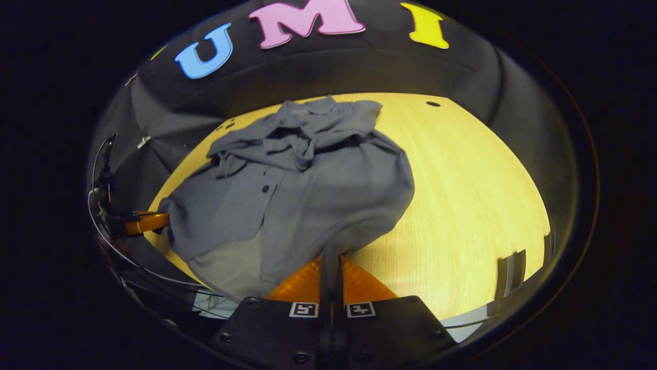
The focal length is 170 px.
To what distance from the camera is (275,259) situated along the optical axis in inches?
6.93

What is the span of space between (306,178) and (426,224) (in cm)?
18.9

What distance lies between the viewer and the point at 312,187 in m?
0.239

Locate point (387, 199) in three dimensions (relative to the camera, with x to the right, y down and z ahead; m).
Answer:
(0.075, 0.015, 0.203)

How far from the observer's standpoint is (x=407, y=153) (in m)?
0.265

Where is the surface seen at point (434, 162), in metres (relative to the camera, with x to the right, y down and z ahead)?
(0.181, -0.053, 0.239)

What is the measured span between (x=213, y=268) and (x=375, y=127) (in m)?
0.438

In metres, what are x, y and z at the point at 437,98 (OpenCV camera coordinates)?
(0.439, -0.419, 0.461)

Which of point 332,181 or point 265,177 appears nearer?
point 332,181

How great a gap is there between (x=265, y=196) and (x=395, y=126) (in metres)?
0.322

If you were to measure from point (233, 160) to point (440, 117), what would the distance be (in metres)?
0.543

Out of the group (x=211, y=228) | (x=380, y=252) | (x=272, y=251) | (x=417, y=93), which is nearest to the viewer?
(x=380, y=252)

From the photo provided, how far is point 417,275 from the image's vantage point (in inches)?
5.27

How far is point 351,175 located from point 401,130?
0.631 feet

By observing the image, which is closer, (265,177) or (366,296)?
(366,296)

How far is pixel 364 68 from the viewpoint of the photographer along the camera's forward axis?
16.84 inches

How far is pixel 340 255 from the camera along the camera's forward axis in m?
0.142

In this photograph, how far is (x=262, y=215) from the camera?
0.223 metres

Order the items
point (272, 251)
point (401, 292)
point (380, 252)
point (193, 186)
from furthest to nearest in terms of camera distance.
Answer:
point (193, 186) → point (272, 251) → point (380, 252) → point (401, 292)

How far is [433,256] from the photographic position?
143 mm

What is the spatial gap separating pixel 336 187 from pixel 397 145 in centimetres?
13.1

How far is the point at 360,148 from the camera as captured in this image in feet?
0.936

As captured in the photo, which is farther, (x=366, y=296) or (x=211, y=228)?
(x=211, y=228)
